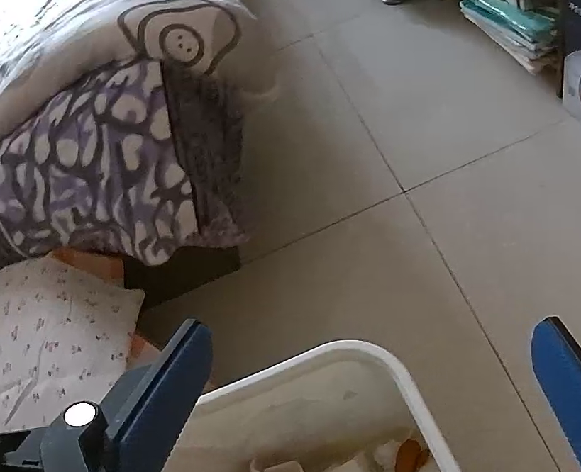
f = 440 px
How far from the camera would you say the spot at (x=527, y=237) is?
51.5 cm

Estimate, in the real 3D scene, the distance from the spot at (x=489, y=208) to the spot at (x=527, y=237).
7.3 cm

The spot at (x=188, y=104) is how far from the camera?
47.0 cm

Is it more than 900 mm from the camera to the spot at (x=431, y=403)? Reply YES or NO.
NO

